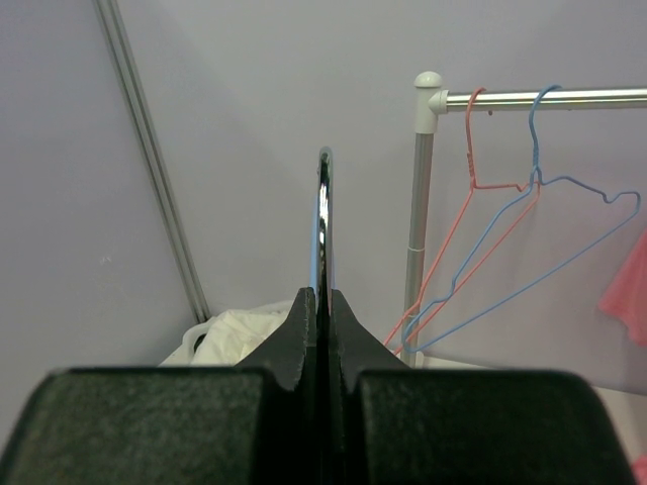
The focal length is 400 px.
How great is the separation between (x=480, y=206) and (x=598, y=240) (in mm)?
183

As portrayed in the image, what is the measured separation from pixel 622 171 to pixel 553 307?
0.25 m

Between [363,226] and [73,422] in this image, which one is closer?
[73,422]

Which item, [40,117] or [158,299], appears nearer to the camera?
[40,117]

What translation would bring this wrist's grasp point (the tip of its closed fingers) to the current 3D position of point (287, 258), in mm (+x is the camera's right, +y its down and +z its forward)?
(-86, 6, 728)

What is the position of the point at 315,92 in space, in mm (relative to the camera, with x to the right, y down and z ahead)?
(-20, -268, 686)

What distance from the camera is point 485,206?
655mm

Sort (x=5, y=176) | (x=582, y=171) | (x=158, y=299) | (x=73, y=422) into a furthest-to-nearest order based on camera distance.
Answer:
(x=158, y=299) > (x=5, y=176) > (x=582, y=171) > (x=73, y=422)

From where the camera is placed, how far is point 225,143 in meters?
0.81

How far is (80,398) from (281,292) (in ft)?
2.98

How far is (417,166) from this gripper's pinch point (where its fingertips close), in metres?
0.34

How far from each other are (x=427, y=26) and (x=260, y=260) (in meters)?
0.57

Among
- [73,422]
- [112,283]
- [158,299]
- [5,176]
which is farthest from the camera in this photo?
[158,299]

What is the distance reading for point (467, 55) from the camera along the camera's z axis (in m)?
0.57

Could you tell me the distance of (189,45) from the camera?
74.5 centimetres

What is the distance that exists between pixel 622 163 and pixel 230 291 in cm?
83.2

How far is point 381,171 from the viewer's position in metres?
0.70

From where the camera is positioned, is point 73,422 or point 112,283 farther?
point 112,283

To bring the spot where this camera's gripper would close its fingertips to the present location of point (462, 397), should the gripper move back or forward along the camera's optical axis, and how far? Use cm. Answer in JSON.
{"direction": "back", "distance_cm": 11.7}

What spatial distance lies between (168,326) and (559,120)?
3.060 ft

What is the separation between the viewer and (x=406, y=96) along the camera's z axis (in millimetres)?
629

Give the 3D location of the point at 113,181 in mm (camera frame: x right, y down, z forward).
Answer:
(-447, -137, 822)

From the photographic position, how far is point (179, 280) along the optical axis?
101.4 centimetres

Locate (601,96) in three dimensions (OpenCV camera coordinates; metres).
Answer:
(0.249, -0.137, 0.356)

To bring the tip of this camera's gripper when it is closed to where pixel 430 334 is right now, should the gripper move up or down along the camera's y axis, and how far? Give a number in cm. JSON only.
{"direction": "down", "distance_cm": 16.3}

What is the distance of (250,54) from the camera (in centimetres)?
70.3

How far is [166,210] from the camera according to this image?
3.086ft
